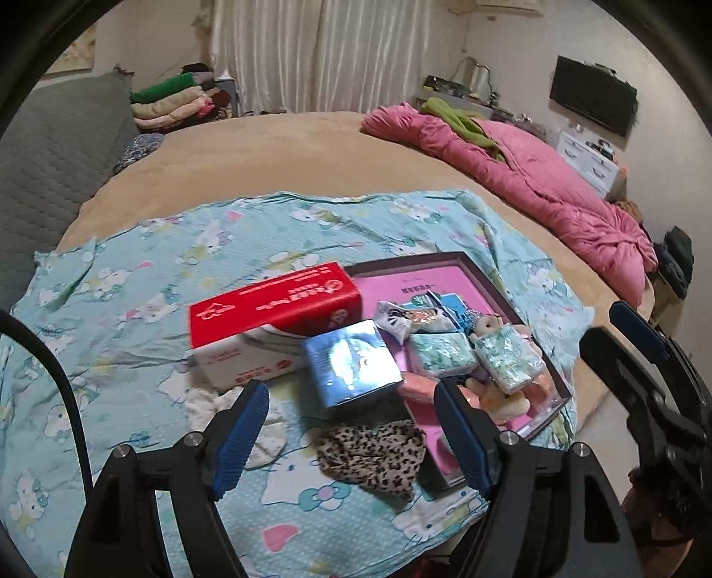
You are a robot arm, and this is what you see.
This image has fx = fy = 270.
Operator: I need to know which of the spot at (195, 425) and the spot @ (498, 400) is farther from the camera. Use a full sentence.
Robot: Looking at the spot at (195, 425) and the spot @ (498, 400), the one further back is the spot @ (498, 400).
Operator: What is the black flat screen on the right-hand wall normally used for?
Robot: It is normally used for watching television or other video.
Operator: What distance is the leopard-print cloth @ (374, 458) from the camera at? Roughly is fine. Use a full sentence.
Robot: The distance from the camera to the leopard-print cloth @ (374, 458) is 23 cm.
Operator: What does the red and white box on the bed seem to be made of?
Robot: Printed cardboard
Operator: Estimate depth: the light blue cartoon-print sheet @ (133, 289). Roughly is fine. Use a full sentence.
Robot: From the lens, the light blue cartoon-print sheet @ (133, 289) is about 35 cm away.
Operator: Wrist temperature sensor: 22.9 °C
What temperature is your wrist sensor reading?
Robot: My wrist sensor is reading 22.9 °C.
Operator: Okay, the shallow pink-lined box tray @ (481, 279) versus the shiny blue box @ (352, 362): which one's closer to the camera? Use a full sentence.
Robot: Of the shallow pink-lined box tray @ (481, 279) and the shiny blue box @ (352, 362), the shallower in depth is the shiny blue box.
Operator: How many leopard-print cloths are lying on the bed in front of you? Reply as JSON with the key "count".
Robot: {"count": 1}
